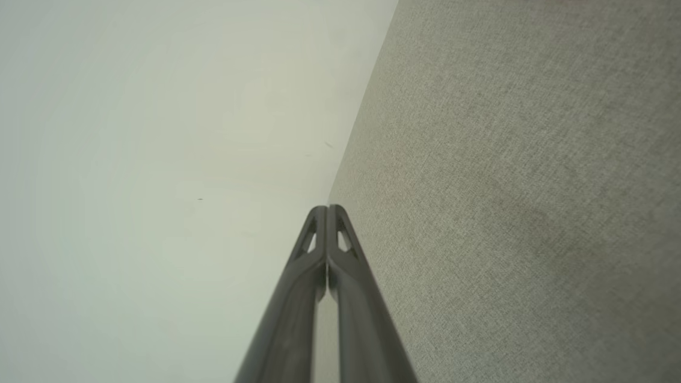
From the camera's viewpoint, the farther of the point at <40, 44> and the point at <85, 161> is the point at <85, 161>.
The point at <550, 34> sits 15.9 centimeters from the camera.
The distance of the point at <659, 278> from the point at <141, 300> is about 83.0 centimeters.
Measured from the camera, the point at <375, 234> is 31.7 centimeters away.
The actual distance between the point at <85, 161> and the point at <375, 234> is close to 56.3 centimeters.
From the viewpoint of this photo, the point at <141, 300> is 65.2 centimeters away.
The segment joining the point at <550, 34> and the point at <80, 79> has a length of 64.4 centimeters.
